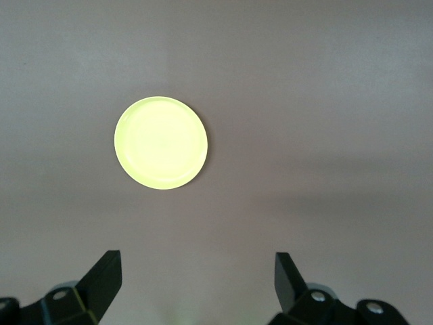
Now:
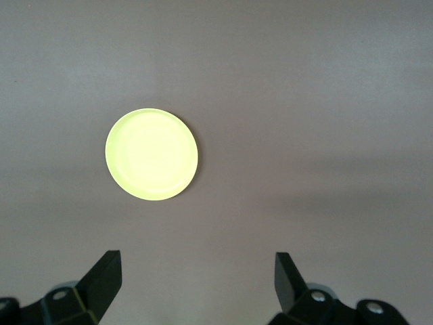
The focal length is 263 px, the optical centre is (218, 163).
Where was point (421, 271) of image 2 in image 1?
[422, 268]
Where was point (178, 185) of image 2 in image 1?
[186, 175]
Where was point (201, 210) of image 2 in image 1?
[207, 201]
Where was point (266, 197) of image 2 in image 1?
[273, 190]
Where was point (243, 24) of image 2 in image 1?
[259, 14]
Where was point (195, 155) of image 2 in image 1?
[205, 145]
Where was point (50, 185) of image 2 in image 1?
[57, 170]
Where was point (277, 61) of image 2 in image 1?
[291, 54]
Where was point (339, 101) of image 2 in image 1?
[350, 96]
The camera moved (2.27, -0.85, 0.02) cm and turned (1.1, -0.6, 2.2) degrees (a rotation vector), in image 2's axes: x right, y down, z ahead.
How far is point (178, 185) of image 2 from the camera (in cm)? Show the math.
Match in image 1: (186, 175)
Lens distortion: small
Without the rotation = (186, 175) rotated by (-1.1, 0.6, -2.2) degrees = (189, 181)
Disparity in x = 189 - 178 = 11 px
Pixels from centre = 189 - 218 = -29 px
Depth = (focal length × move right - pixels from centre × move ahead) / disparity = (263 × 2.27 - (-29) × 0.02) / 11 = (597.01 - (-0.58)) / 11 = 597.59 / 11 = 54.3 cm
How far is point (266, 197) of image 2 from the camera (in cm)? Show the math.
Match in image 1: (273, 190)
Lens distortion: small
Without the rotation = (273, 190) rotated by (-1.1, 0.6, -2.2) degrees = (277, 193)
Disparity in x = 277 - 266 = 11 px
Pixels from centre = 277 - 218 = 59 px
Depth = (focal length × move right - pixels from centre × move ahead) / disparity = (263 × 2.27 - 59 × 0.02) / 11 = (597.01 - 1.18) / 11 = 595.83 / 11 = 54.2 cm
